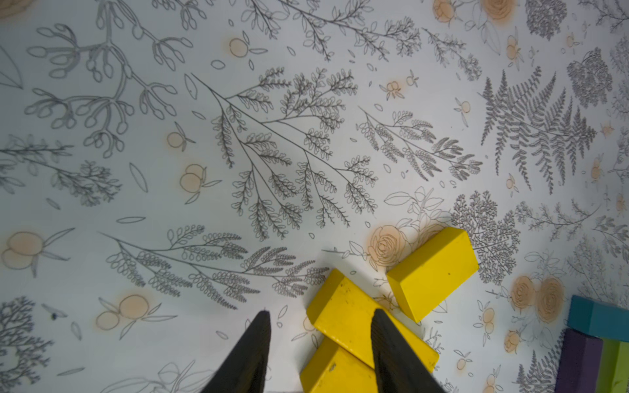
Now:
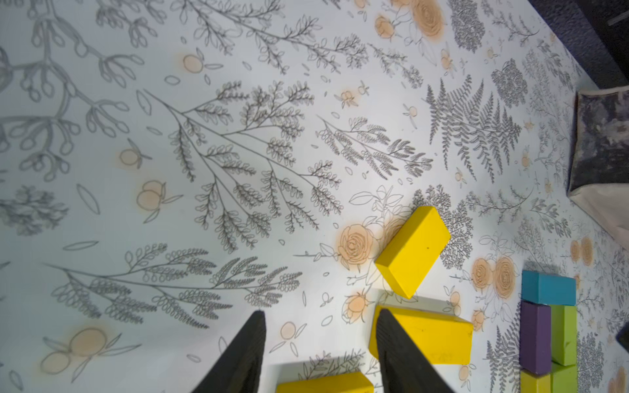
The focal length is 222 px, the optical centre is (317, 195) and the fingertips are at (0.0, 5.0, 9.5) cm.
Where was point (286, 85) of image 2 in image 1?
[329, 73]
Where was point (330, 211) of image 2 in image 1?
[363, 209]
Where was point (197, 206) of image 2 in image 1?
[233, 192]
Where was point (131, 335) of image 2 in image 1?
[170, 306]
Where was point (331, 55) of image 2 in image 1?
[380, 41]
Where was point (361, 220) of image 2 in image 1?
[394, 221]
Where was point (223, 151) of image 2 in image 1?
[262, 140]
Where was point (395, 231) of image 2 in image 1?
[429, 237]
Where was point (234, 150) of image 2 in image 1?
[272, 139]
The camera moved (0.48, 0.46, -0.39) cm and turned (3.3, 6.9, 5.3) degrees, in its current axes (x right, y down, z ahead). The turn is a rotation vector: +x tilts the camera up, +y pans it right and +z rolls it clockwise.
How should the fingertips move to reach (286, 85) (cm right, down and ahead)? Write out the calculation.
Match in image 1: (329, 73)
Lens distortion: small
With the camera's turn undone = (329, 73) rotated by (-3.3, -6.9, -5.3) degrees = (292, 89)
Shift in x = 292 − 286 = 6 px, too small to triangulate
Depth ≈ 13.8 cm
Right of the camera ≈ -1.9 cm
Down from the camera ≈ -6.4 cm
Offset = (right, down, depth) − fingertips = (-1.9, -6.4, 13.8) − (0.0, 5.0, 9.5) = (-1.9, -11.4, 4.3) cm
Between the fingers? no
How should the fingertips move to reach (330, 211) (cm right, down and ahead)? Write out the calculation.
Match in image 1: (363, 209)
Lens distortion: small
With the camera's turn undone = (363, 209) rotated by (-3.3, -6.9, -5.3) degrees = (338, 218)
Shift in x = 338 − 330 = 8 px, too small to triangulate
Depth ≈ 14.6 cm
Right of the camera = (x − centre x) × depth ÷ focal length = (330 − 317) × 14.6 ÷ 222 = 0.9 cm
Down from the camera = (y − centre y) × depth ÷ focal length = (211 − 195) × 14.6 ÷ 222 = 1.1 cm
Offset = (right, down, depth) − fingertips = (0.9, 1.1, 14.6) − (0.0, 5.0, 9.5) = (0.9, -3.9, 5.1) cm
Between the fingers? no
